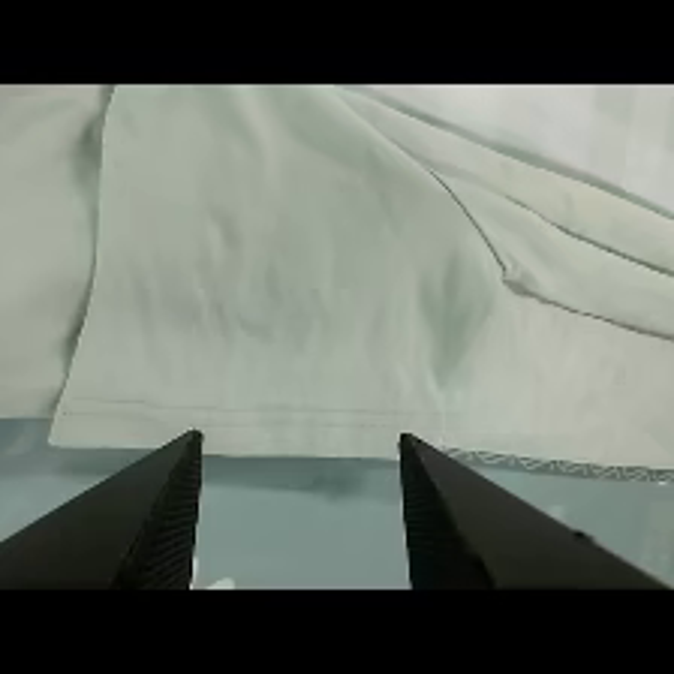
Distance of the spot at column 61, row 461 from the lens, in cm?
26.5 centimetres.

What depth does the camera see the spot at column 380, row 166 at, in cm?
33.9 centimetres.

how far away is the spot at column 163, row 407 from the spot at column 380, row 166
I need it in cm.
15.1 centimetres.

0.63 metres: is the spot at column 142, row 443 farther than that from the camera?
No.

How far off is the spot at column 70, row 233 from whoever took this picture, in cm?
26.3 centimetres.

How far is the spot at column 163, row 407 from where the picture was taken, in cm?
28.6 centimetres.

